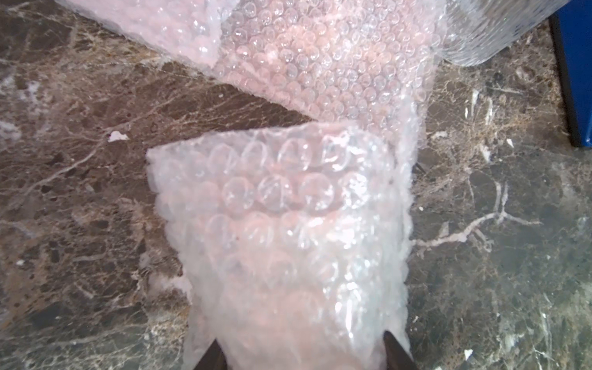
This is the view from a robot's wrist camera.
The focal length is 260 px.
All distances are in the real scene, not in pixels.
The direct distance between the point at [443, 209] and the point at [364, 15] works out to 14.3 centimeters.
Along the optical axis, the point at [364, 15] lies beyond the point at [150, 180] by 4.6 centimeters.
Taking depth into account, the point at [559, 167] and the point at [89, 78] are 35.9 centimeters apart.
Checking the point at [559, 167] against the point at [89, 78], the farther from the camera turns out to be the point at [559, 167].
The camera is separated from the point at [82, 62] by 14.5 centimeters.
